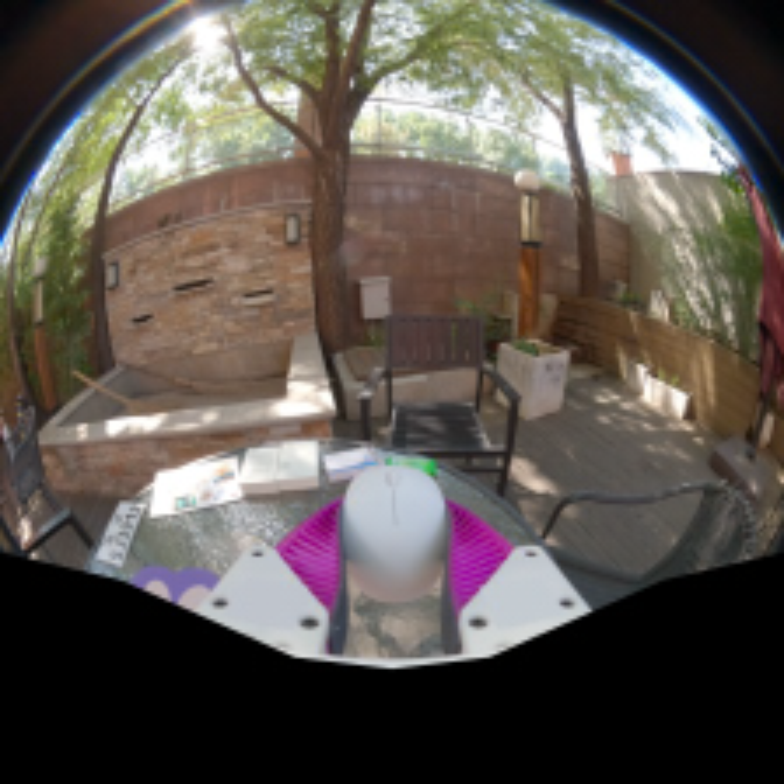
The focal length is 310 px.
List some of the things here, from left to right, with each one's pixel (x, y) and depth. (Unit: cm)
1. white book: [257, 474], 52.2 cm
2. white book: [299, 460], 56.9 cm
3. white book: [341, 467], 56.3 cm
4. dark patio chair: [411, 341], 148.8 cm
5. lamp post: [530, 183], 207.4 cm
6. white planter box: [540, 383], 219.0 cm
7. white planter box: [635, 376], 277.3 cm

